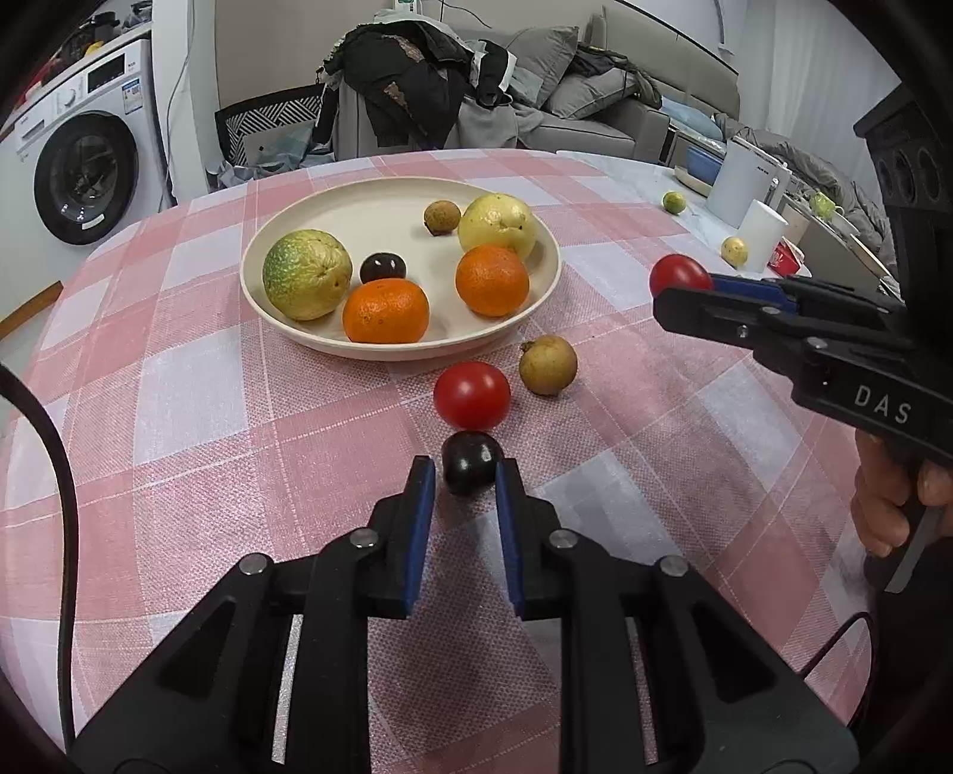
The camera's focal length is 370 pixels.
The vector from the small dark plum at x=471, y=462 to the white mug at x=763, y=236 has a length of 69 centimeters.
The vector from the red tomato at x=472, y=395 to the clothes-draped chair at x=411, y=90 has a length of 94 centimeters.
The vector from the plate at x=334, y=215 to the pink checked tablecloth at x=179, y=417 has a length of 18 centimeters.
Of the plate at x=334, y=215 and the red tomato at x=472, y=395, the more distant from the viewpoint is the plate.
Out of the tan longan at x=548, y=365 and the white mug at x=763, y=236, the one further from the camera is the white mug.
